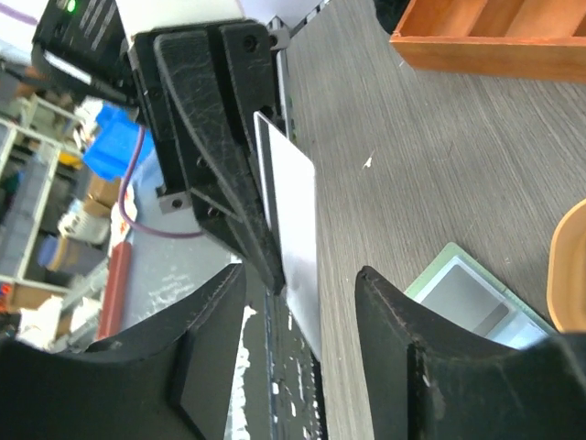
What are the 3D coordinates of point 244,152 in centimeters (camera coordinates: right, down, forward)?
(-2.2, -3.1, 18.3)

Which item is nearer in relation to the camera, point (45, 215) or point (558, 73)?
point (558, 73)

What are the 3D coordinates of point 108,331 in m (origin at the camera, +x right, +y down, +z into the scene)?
(-0.334, 0.202, 0.722)

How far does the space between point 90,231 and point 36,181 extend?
1.057 meters

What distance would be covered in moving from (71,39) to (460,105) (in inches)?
12.44

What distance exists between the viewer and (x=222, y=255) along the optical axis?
571mm

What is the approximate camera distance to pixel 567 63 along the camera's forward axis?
0.279m

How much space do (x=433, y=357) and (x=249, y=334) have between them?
0.428 m

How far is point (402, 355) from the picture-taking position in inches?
3.02

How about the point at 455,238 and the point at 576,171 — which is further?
the point at 455,238

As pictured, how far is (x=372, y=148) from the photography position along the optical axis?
0.434 meters

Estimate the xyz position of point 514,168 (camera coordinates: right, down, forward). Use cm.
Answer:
(17.7, -4.1, 31.0)

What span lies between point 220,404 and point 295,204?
0.068 metres

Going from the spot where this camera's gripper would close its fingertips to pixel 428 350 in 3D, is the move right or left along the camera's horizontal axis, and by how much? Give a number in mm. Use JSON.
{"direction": "right", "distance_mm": 22}

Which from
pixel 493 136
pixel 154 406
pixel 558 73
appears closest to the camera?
pixel 154 406

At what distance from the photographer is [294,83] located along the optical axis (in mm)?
596

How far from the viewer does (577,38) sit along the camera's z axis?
0.258 m

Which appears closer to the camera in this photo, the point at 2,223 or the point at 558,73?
the point at 558,73

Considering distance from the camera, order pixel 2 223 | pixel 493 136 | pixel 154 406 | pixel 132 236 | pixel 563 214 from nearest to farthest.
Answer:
pixel 154 406, pixel 563 214, pixel 493 136, pixel 132 236, pixel 2 223

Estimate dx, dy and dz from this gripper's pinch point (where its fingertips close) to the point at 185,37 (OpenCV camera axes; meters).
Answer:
(-0.048, -0.098, 0.022)

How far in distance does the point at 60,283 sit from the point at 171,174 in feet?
12.731

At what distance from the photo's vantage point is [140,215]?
2.812 ft

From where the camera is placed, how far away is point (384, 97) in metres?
0.447

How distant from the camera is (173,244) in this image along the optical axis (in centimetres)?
69.9

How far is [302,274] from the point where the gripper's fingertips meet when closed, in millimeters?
6

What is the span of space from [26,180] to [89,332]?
3854 mm

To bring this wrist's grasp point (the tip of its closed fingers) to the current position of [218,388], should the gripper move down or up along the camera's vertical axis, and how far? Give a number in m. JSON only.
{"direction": "down", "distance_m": 0.025}
